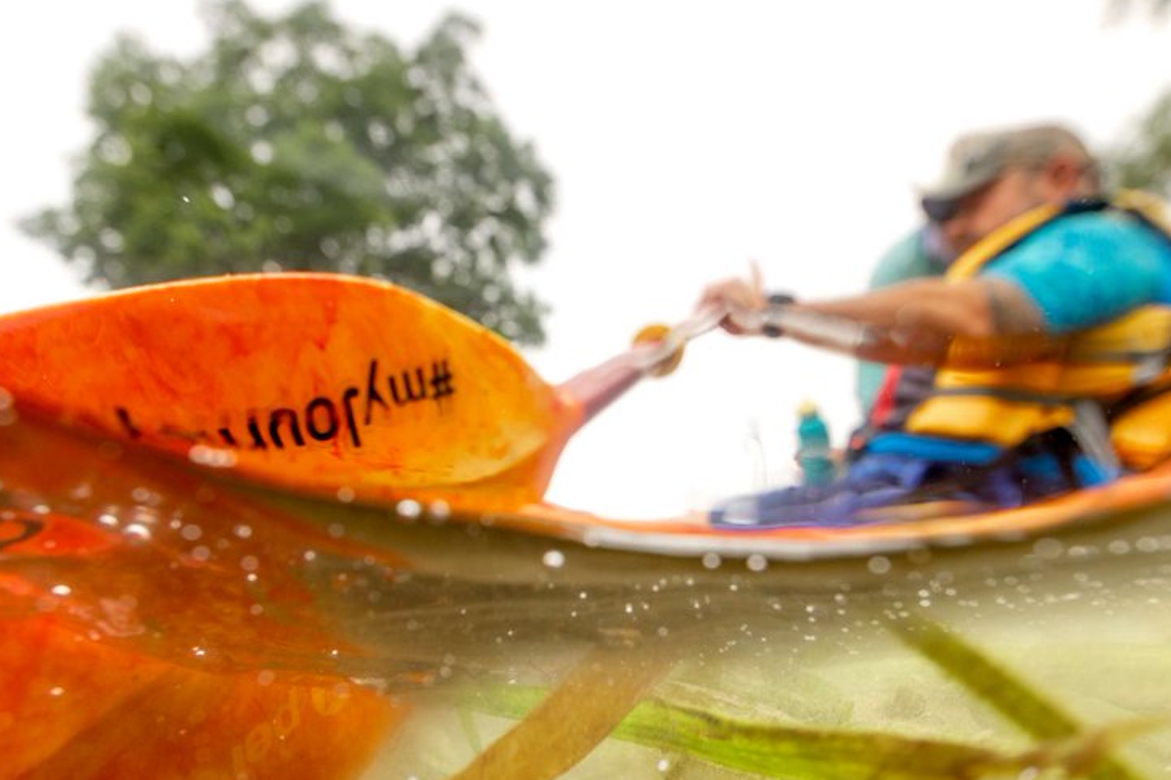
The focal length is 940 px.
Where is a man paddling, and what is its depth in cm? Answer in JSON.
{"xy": [1006, 340], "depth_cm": 130.0}
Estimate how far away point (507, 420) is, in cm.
136.1
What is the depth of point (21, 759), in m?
0.99
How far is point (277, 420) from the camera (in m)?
1.13
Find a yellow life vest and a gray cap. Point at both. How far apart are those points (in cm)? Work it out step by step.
Yellow life vest: at (1083, 362), depth ≈ 132.6 cm
Gray cap: at (996, 160), depth ≈ 156.9 cm
Offset across the image ≈ 38.0 cm
Depth offset = 156.9 - 132.6 = 24.3 cm
Total distance = sqrt(offset across the image^2 + depth offset^2) = sqrt(38.0^2 + 24.3^2) = 45.1 cm
